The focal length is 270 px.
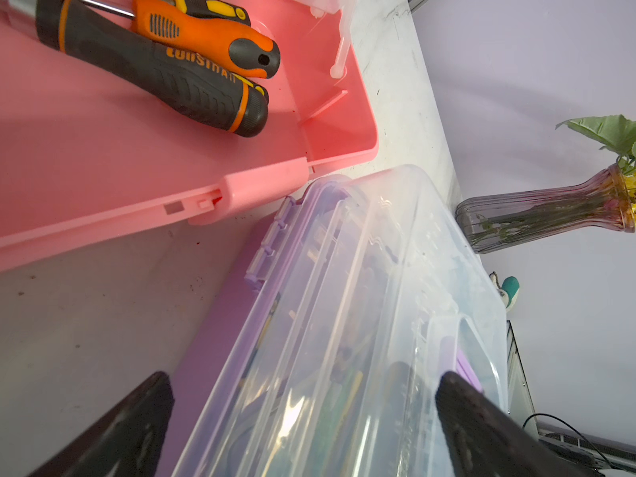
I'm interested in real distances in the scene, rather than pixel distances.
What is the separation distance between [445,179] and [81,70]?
0.530 meters

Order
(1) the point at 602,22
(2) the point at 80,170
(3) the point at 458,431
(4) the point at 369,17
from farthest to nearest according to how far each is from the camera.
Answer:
(1) the point at 602,22
(4) the point at 369,17
(2) the point at 80,170
(3) the point at 458,431

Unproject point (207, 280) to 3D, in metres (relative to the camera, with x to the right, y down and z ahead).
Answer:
(-0.072, 0.026, 0.171)

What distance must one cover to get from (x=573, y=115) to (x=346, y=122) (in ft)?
1.736

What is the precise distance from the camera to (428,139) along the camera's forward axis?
485mm

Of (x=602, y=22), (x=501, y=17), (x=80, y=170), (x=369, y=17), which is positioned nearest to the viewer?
(x=80, y=170)

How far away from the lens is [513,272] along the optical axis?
63.8 centimetres

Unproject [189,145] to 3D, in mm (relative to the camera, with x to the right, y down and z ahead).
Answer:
(-86, -58, 175)

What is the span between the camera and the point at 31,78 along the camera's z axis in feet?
0.406

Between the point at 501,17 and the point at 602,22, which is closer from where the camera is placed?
the point at 602,22

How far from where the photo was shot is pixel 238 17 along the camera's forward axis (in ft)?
0.649

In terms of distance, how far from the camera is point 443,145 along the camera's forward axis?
1.776 ft

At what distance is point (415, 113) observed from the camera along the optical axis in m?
0.462

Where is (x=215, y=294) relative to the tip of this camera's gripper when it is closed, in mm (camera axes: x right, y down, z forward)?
(-65, -15, 78)

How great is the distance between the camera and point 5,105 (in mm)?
116

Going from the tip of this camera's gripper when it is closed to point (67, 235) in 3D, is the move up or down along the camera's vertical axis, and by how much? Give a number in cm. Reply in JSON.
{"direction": "up", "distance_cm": 5.0}

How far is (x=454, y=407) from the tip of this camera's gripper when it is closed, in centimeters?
4.7

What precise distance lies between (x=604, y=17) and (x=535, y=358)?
2.151 feet

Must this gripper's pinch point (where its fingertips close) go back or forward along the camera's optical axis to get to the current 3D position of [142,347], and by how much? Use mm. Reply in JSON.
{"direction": "forward", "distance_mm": 46}

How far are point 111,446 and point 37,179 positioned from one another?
0.403 feet

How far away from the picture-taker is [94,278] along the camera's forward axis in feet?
0.432

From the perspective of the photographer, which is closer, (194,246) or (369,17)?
(194,246)

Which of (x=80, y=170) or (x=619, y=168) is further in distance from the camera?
(x=619, y=168)

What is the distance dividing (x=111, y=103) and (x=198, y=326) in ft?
0.428

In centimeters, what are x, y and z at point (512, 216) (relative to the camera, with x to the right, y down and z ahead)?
(33.8, -3.6, 47.6)

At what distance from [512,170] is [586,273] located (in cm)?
24.1

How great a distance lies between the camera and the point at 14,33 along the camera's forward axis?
0.400ft
